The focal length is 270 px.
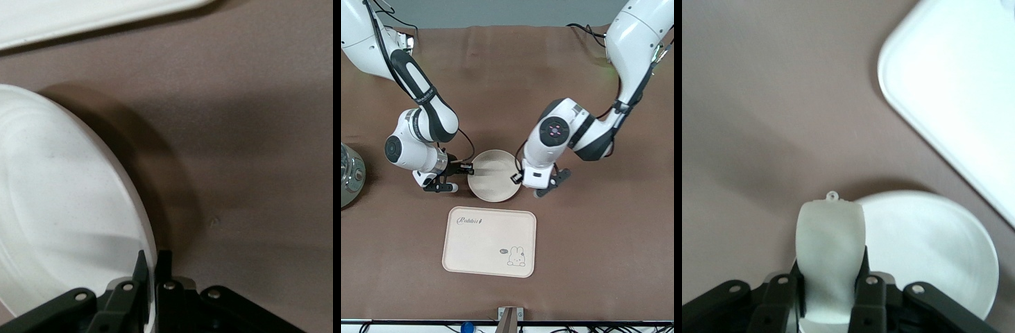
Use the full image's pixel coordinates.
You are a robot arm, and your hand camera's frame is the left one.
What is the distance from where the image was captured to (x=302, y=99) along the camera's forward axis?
0.359ft

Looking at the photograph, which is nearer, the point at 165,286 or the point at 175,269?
the point at 165,286

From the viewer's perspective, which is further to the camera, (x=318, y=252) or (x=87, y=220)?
(x=87, y=220)

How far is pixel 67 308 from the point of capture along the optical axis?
4.03 inches

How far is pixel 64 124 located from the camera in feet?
0.57

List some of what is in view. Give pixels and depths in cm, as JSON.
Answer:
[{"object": "plate", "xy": [46, 201], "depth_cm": 20.8}]

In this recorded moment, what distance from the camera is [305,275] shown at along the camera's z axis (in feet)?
0.42

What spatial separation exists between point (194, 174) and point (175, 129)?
2.6cm

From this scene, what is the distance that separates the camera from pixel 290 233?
127 millimetres

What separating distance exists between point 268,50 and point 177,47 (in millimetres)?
42

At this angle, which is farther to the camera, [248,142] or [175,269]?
[175,269]

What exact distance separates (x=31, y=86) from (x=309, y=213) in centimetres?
18.4

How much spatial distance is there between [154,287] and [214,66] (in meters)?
0.11

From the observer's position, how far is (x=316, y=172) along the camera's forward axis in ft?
0.38

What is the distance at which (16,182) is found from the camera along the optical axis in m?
0.22

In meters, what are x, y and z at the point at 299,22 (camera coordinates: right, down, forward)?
(0.052, -0.056, 0.103)

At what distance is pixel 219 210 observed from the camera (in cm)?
14.2

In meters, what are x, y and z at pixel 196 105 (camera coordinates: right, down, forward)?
(0.015, -0.030, 0.132)
